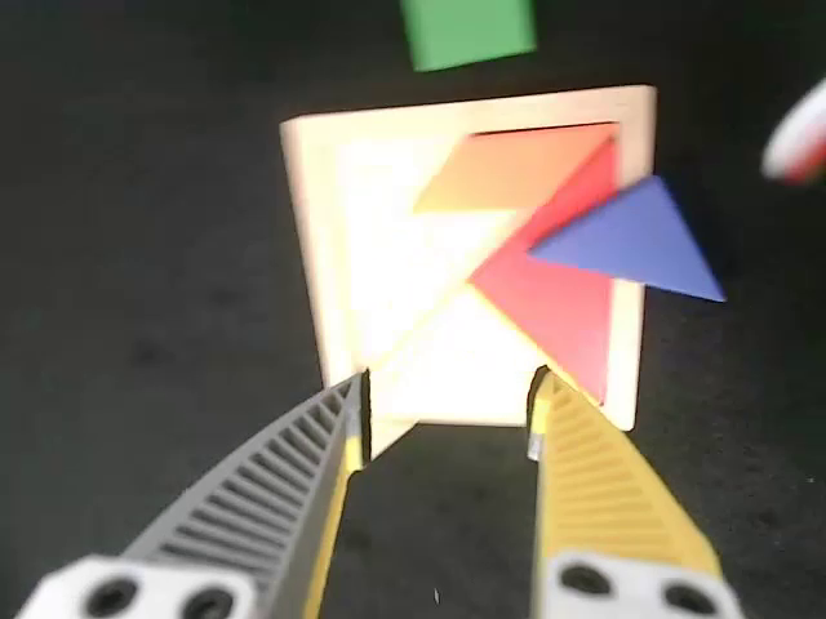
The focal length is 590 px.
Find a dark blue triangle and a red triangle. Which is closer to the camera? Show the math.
Dark blue triangle: at (635, 237), depth ≈ 19.9 cm
Red triangle: at (558, 303), depth ≈ 22.1 cm
Compare the depths: 19.9 < 22.1
Closer: dark blue triangle
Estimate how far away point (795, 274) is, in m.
0.201
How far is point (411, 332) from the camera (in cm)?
24.2
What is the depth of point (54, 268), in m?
0.281
